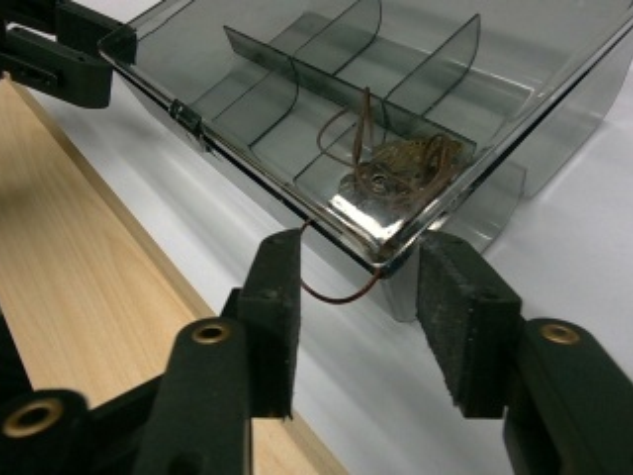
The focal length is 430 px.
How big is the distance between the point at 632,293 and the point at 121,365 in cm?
19.8

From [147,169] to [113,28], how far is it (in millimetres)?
69

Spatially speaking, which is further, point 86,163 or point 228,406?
point 86,163

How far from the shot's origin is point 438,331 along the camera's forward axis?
85mm

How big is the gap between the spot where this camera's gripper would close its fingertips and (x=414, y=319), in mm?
38

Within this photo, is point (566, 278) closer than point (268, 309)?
No

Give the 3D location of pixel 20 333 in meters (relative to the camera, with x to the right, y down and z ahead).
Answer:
(-0.153, 0.050, 0.223)

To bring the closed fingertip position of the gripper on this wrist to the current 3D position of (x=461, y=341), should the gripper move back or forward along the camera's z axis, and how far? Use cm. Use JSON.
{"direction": "back", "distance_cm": 4.0}

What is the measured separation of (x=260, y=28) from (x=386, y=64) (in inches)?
3.19

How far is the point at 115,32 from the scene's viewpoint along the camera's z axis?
8.01 inches

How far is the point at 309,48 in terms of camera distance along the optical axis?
0.204 meters

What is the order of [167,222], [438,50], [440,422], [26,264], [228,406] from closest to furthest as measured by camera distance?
[228,406] < [440,422] < [438,50] < [167,222] < [26,264]

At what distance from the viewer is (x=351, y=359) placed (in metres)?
0.143

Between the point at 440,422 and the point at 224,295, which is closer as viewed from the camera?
the point at 440,422

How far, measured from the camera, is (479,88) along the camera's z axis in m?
0.189

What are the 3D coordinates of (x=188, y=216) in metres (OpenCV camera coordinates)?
(-0.059, -0.010, 0.200)

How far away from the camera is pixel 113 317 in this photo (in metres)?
0.210

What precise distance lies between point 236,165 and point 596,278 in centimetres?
12.1

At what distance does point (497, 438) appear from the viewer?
0.118m

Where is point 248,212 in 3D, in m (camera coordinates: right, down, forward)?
(-0.030, -0.011, 0.191)

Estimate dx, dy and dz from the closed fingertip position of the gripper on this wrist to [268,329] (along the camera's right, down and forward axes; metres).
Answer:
(-0.019, 0.009, -0.039)

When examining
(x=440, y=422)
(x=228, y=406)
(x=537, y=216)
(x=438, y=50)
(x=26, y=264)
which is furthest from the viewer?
(x=26, y=264)

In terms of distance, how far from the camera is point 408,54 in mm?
214

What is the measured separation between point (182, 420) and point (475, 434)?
0.321 ft

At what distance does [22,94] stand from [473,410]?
0.410m

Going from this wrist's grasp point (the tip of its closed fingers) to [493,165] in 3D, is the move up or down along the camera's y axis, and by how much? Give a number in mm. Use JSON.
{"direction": "up", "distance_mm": 26}

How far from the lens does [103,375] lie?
7.61 inches
